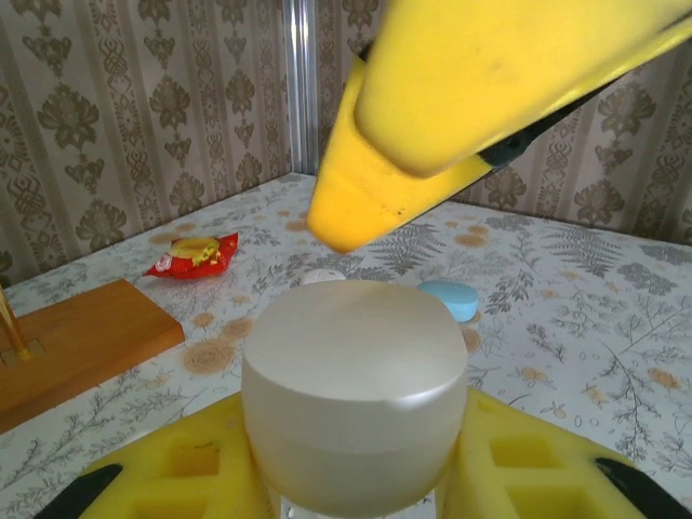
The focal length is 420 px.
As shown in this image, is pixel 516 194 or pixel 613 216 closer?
pixel 613 216

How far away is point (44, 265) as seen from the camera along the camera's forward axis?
496 mm

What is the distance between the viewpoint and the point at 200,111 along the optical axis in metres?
0.64

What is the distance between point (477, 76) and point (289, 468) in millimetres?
59

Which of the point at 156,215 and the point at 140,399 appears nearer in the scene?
the point at 140,399

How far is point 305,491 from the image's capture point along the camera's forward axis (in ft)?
0.20

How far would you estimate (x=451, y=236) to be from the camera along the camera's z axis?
577 mm

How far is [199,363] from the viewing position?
35.0 cm

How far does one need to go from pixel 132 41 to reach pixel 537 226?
0.60m

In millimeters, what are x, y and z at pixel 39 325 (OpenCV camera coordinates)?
(-271, 58, 364)

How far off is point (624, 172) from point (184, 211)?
66.0 cm

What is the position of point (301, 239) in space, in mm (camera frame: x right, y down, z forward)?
(-65, -28, 566)

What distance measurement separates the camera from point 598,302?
1.425 feet

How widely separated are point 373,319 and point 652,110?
661 mm

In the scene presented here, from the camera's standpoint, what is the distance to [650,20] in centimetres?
4.5

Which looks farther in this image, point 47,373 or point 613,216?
point 613,216

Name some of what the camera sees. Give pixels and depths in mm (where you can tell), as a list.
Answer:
- red packet [195,254]: 467 mm
- pale-blue case [449,297]
- white rounded charging case [355,395]: 57 mm

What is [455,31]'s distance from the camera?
0.166 ft
